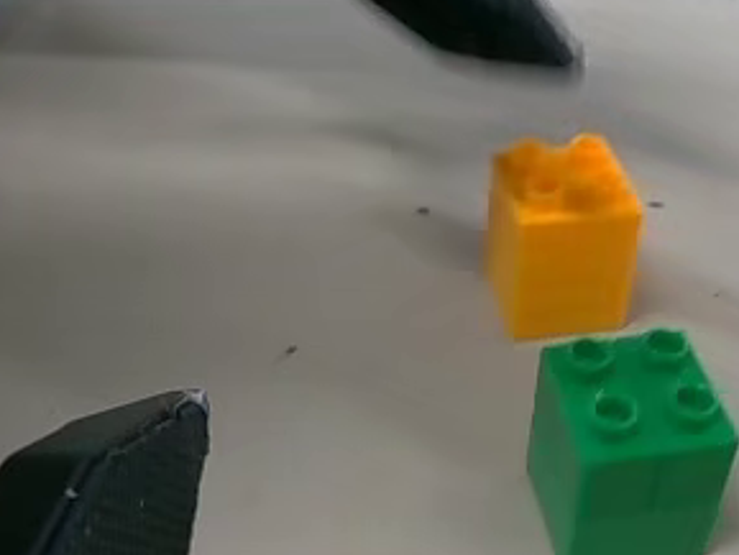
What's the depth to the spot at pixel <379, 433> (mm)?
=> 197 mm.
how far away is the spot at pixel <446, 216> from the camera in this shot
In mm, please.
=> 242 mm.
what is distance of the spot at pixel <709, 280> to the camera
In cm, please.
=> 22.7 cm.
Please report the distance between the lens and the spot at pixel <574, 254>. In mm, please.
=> 204 mm.
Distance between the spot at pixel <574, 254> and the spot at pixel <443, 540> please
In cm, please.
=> 6.5 cm.
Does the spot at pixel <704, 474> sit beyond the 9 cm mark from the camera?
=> Yes.
